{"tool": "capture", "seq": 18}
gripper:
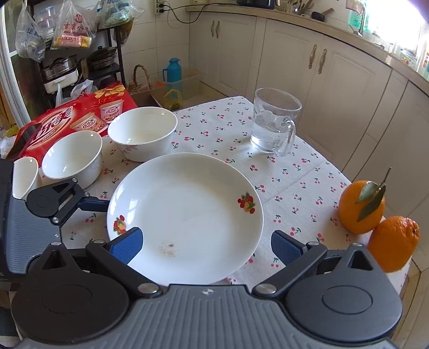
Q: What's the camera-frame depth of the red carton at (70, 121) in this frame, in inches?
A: 18
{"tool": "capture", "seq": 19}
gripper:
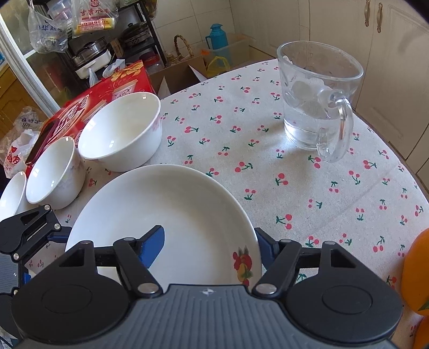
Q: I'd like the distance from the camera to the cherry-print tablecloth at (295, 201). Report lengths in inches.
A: 7
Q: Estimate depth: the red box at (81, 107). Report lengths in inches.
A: 18
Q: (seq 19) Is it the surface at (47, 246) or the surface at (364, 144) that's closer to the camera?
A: surface at (364, 144)
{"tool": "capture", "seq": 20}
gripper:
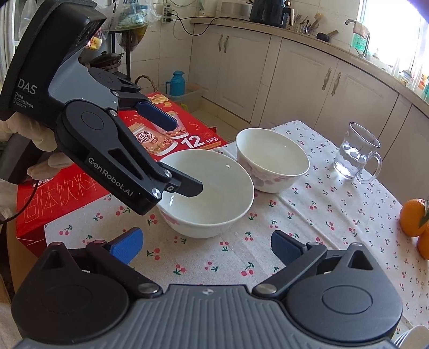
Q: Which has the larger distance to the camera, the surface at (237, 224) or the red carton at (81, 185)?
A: red carton at (81, 185)
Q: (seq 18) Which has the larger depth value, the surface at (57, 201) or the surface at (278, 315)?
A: surface at (57, 201)
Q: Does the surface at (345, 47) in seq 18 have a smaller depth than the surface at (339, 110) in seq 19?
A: No.
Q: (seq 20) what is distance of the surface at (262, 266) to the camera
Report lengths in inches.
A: 8
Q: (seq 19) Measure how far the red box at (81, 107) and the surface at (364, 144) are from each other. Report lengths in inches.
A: 25
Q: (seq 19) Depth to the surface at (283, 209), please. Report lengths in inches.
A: 7
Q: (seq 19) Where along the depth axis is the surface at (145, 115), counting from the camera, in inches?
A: 9
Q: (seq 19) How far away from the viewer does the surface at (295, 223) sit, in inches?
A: 6
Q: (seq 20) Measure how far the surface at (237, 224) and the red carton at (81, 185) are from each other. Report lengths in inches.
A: 10
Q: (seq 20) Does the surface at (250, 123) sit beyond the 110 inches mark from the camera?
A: No.
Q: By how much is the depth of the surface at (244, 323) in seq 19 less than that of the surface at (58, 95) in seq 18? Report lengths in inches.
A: 31
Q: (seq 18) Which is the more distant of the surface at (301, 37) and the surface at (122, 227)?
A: surface at (301, 37)
